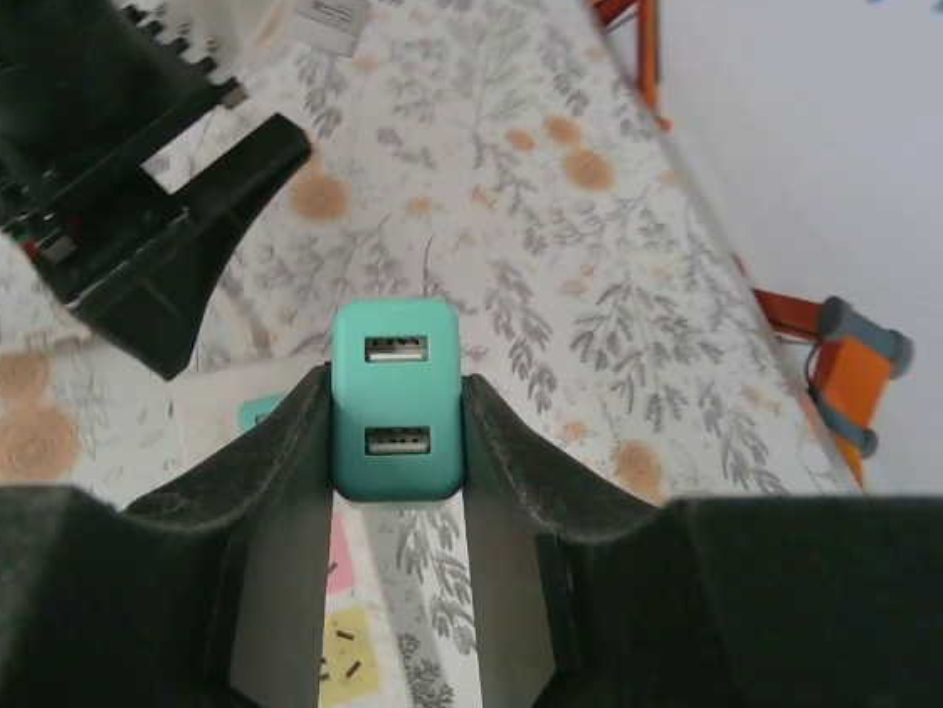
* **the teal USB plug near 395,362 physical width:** 24 mm.
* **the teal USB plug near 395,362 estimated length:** 39 mm.
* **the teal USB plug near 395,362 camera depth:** 130 mm.
